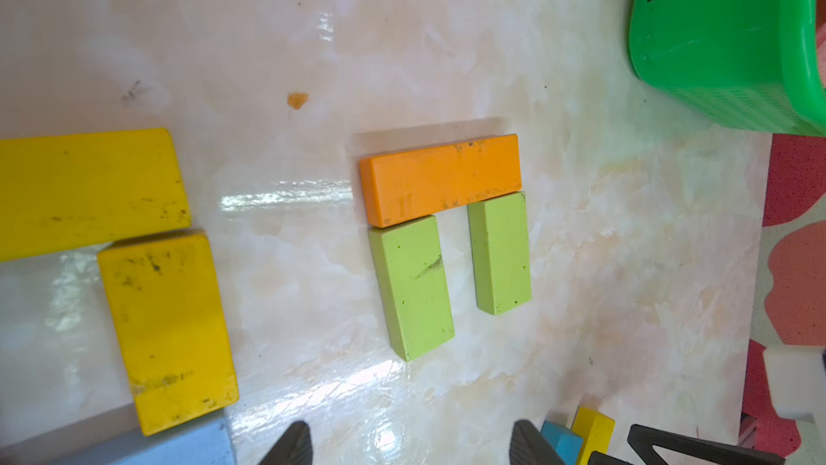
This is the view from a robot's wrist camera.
The horizontal and vertical correction to target the long yellow block at x=13, y=199 is 0.11 m to the left and 0.05 m up.
To be level with the orange block at x=415, y=184, the gripper must still advance 0.09 m.
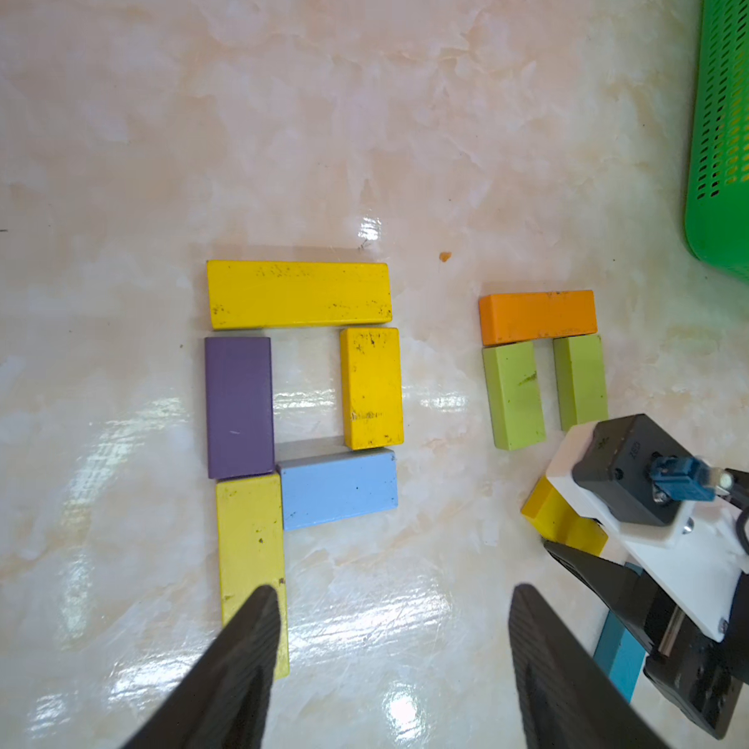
The horizontal and vertical correction to target the long yellow block at x=262, y=294 is 0.07 m to the left and 0.03 m up.
To be level with the orange block at x=549, y=313, the gripper must still advance 0.19 m.
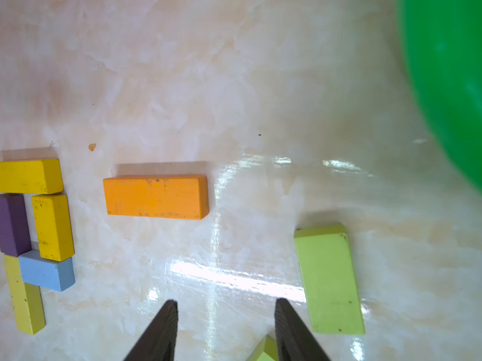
The horizontal and vertical correction to target the orange block at x=162, y=197 is 0.05 m to the left and 0.01 m up.
To be level with the green block at x=323, y=247, the gripper must still advance 0.04 m.
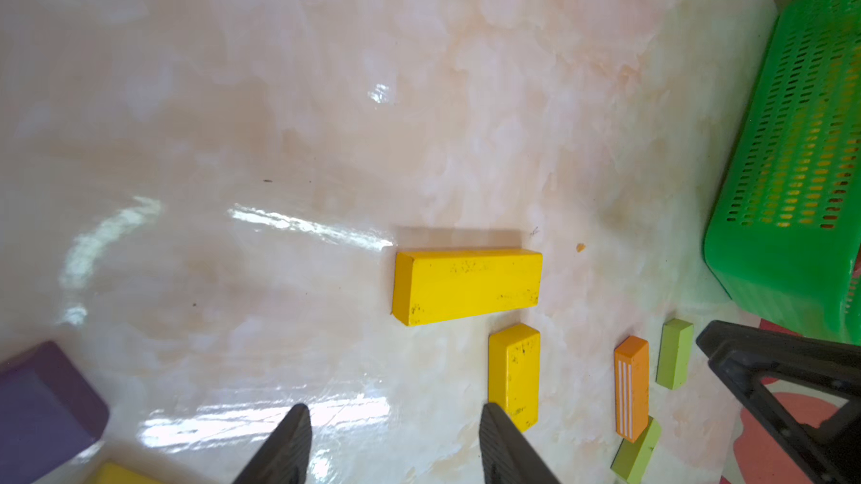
The horizontal and vertical correction to target the purple block at x=27, y=414 is 0.10 m to the left and 0.01 m up.
To be level with the long yellow block at x=476, y=282, the gripper must still advance 0.07 m.
